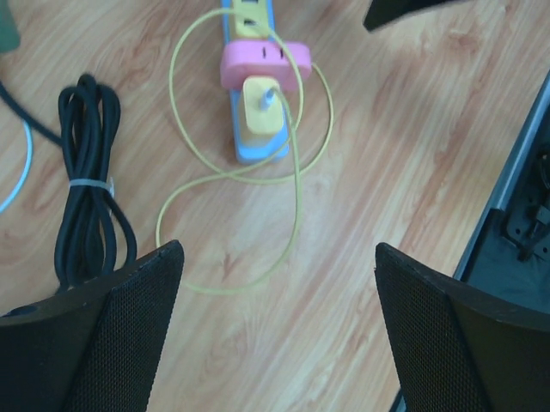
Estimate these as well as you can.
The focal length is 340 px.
[request] Which is nearest the camera out of the surface at [94, 294] and the surface at [532, 130]?
[reply] Between the surface at [94, 294] and the surface at [532, 130], the one closer to the camera is the surface at [94, 294].
[request] dist the surface at [254, 110] to the surface at [106, 129]?
[reply] A straight line from the surface at [254, 110] to the surface at [106, 129] would be 11.0 cm long.
[request] What is the distance between the camera and the surface at [254, 110]?
[reply] In this image, the depth of the surface at [254, 110] is roughly 23.7 cm.
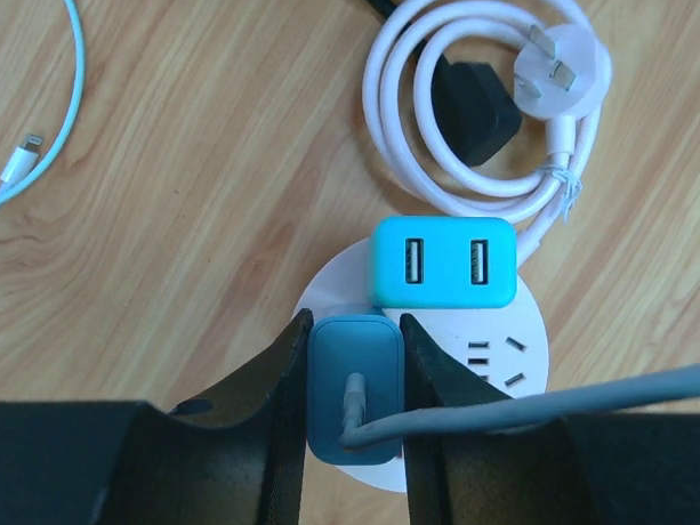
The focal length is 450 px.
[request] Which is nearest the camera out of the surface at [552, 91] and the surface at [153, 275]?
[reply] Between the surface at [552, 91] and the surface at [153, 275], the one closer to the camera is the surface at [552, 91].
[request] dist the surface at [552, 91] to the surface at [10, 258]?
[reply] A straight line from the surface at [552, 91] to the surface at [10, 258] would be 23.6 cm long.
[request] What is the distance between the camera and the surface at [326, 208]?
[reply] In this image, the depth of the surface at [326, 208] is roughly 20.3 cm.
